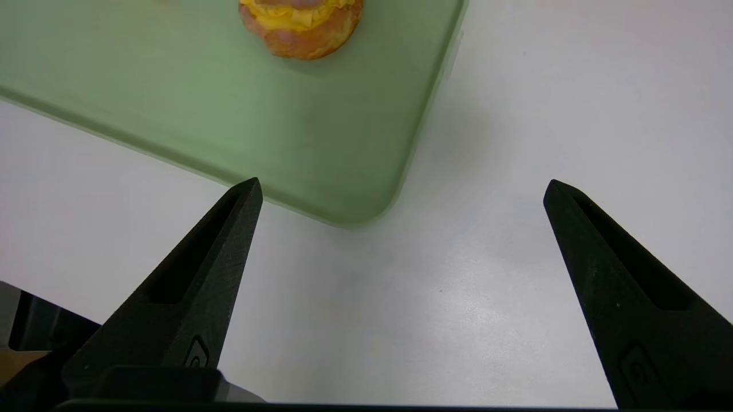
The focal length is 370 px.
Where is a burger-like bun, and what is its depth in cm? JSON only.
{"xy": [304, 43], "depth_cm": 21.0}
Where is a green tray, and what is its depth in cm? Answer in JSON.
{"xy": [151, 72], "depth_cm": 25.8}
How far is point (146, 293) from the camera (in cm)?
7.4
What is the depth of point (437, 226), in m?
0.24
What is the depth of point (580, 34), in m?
0.22
